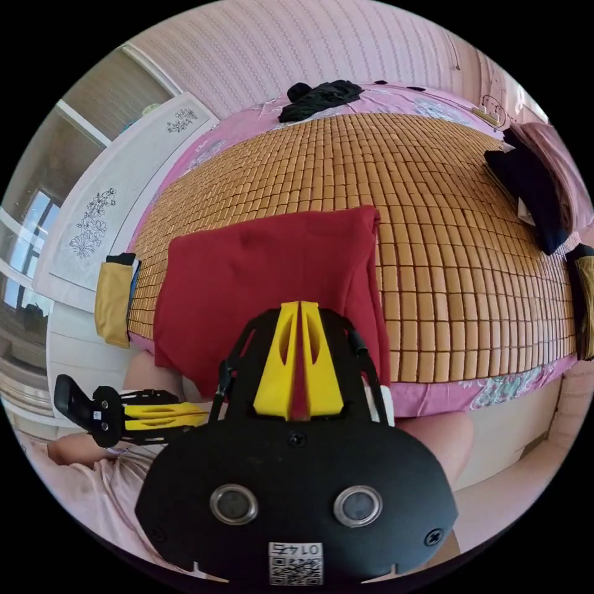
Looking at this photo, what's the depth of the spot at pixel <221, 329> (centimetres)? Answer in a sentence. From the viewpoint of this photo, the spot at pixel <221, 329> is 25.6 centimetres away.
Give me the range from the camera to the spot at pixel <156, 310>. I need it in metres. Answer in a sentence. The distance from the camera to the spot at pixel <156, 310> is 0.317 metres.
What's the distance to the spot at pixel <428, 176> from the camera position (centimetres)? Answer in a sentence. In camera coordinates, the spot at pixel <428, 176> has a depth of 23.4 centimetres.
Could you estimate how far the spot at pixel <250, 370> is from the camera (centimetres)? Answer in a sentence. The camera is separated from the spot at pixel <250, 370> by 7.1 centimetres.
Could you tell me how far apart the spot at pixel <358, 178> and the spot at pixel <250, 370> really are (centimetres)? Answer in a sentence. Measured point to point, the spot at pixel <358, 178> and the spot at pixel <250, 370> are 38.6 centimetres apart.
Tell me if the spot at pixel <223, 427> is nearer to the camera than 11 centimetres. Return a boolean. true
